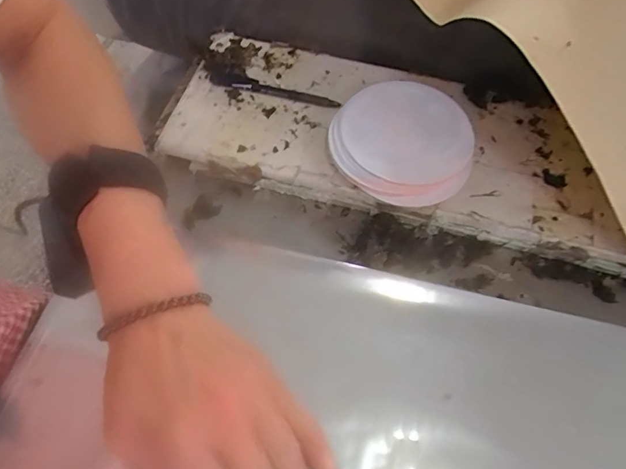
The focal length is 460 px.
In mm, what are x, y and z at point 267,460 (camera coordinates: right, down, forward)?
(-22, 109, 222)

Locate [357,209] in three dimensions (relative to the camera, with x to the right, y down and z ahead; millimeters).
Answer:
(41, -23, 427)

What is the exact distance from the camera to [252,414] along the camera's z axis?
222 mm

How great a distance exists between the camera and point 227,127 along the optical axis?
44.5 centimetres

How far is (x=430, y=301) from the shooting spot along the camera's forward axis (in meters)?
0.359

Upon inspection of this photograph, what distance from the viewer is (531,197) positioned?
420 mm

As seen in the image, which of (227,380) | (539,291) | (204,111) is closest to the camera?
(227,380)

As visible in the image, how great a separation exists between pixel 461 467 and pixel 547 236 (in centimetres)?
20.7

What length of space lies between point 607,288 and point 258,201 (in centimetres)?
32.1

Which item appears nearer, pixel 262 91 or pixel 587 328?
pixel 587 328

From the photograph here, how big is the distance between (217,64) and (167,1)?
121 millimetres

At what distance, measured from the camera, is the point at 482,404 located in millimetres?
335

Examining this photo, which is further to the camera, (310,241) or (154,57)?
(154,57)

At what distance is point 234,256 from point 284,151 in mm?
119

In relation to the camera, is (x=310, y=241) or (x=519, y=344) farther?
(x=310, y=241)

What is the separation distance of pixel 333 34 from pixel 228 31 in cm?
12.5

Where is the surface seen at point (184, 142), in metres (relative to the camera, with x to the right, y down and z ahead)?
(-0.122, -0.087, 0.437)

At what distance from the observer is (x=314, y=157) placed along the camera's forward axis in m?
0.431

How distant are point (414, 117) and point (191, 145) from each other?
21.1 cm

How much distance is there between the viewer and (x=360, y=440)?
0.333 metres

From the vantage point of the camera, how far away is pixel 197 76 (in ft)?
1.570

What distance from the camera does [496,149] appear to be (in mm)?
445

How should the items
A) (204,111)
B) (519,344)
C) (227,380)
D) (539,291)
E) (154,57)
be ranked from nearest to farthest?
(227,380) → (519,344) → (539,291) → (204,111) → (154,57)
